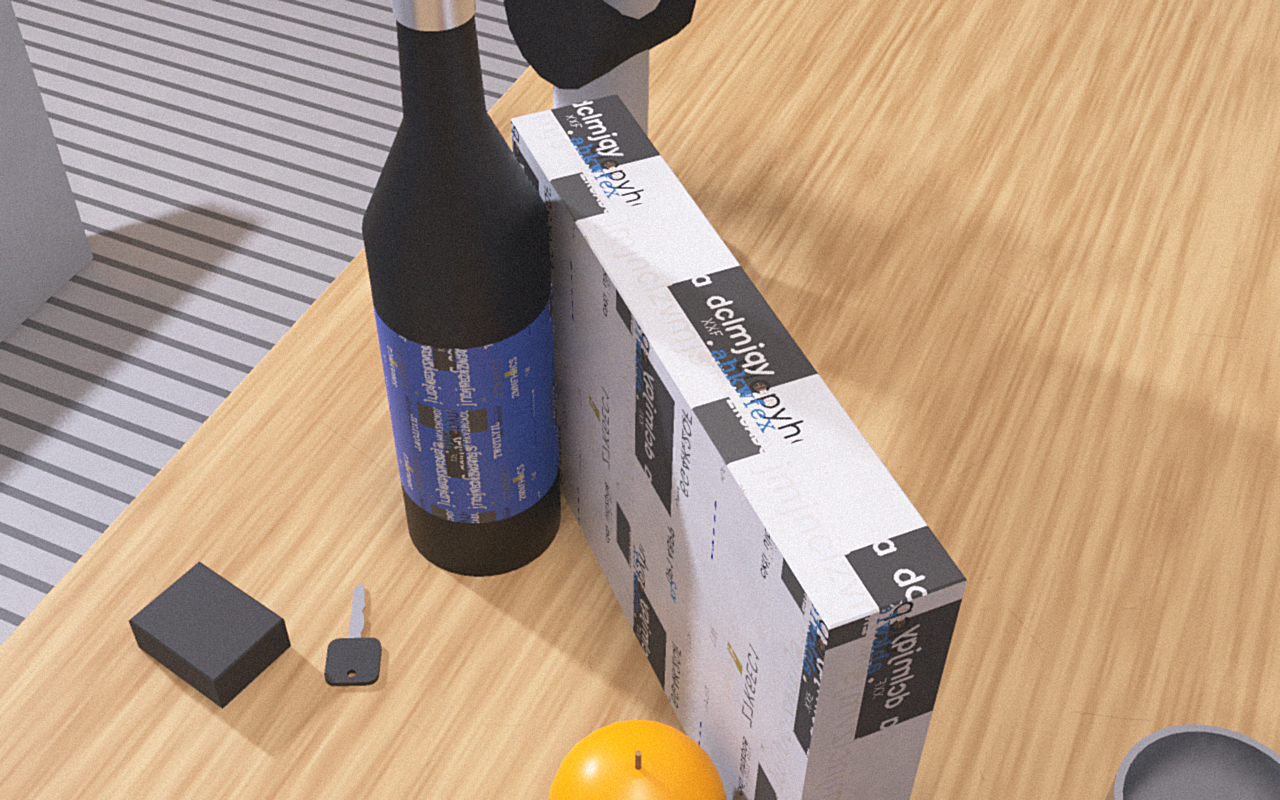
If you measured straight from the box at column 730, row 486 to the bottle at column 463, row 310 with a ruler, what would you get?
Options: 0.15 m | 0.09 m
0.15 m
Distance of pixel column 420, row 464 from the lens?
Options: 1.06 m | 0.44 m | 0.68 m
0.68 m
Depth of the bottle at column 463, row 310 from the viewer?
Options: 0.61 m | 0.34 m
0.61 m
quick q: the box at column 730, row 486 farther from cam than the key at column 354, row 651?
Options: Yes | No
No
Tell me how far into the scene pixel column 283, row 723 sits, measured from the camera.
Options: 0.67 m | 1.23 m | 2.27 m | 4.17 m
0.67 m
